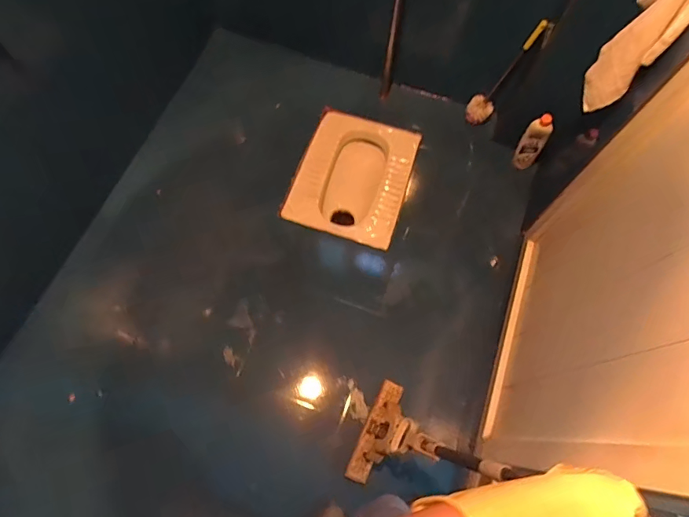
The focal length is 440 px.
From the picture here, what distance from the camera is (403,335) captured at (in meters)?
2.29

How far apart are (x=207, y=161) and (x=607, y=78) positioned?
131.6cm

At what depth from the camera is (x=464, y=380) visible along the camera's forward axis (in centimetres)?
219.0

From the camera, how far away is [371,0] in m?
1.72

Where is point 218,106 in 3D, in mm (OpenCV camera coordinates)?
(-503, -605, 1771)

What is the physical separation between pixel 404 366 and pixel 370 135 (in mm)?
1196

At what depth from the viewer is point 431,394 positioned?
7.347ft

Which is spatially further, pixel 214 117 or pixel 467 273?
pixel 467 273

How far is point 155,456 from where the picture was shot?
1.18 metres

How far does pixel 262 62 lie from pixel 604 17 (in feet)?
4.07

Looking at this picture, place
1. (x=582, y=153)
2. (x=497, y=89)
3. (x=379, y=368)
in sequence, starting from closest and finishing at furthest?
(x=582, y=153)
(x=497, y=89)
(x=379, y=368)

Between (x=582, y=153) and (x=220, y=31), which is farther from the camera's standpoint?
(x=220, y=31)

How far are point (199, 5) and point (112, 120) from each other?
667 millimetres

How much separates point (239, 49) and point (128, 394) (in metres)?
1.41

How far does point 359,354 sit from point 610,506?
1.93m

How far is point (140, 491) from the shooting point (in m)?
1.14

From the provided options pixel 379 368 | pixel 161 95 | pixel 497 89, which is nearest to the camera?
pixel 497 89

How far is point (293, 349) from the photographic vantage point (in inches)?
52.80

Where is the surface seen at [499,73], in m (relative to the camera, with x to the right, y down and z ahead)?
(0.607, -0.725, 1.744)

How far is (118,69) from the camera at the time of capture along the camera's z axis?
2.00m

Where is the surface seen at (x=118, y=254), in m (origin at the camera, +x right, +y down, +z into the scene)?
(-0.765, -0.014, 1.503)

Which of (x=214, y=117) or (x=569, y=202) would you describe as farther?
(x=214, y=117)

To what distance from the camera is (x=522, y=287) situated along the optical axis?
4.412ft
